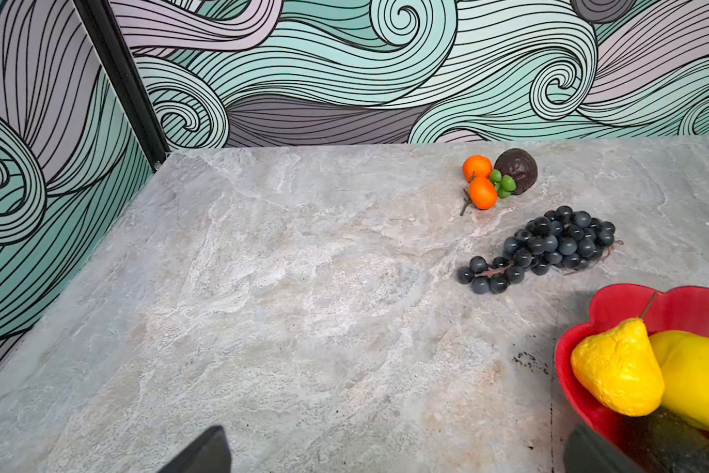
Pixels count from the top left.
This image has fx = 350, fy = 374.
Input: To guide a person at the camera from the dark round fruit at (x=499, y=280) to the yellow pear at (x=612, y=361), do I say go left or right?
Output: right
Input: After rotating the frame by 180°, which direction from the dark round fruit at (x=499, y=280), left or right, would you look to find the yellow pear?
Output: left
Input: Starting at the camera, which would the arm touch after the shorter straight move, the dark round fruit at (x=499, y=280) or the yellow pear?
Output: the yellow pear
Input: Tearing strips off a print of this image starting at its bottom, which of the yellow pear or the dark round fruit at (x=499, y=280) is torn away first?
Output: the yellow pear
